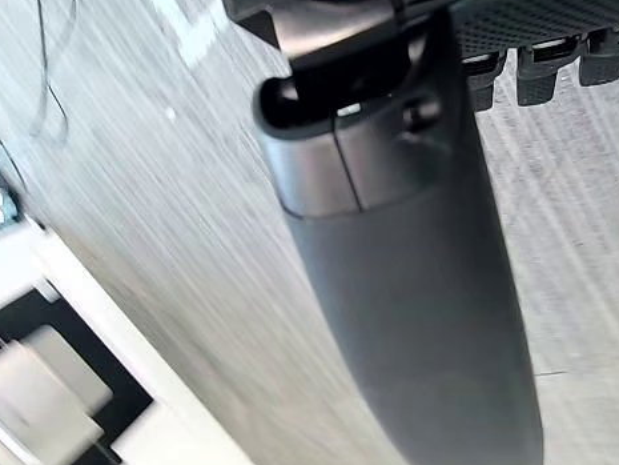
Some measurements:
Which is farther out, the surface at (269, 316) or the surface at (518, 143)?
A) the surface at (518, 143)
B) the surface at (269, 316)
B

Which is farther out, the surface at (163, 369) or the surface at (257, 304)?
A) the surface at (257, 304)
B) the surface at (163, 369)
B

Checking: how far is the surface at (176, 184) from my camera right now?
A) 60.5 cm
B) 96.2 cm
B

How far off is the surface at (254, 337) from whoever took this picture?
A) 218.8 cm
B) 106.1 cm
B

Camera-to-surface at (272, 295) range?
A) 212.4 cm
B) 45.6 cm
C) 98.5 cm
C

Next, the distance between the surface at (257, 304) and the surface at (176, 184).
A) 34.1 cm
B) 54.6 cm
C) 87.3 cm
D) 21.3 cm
A

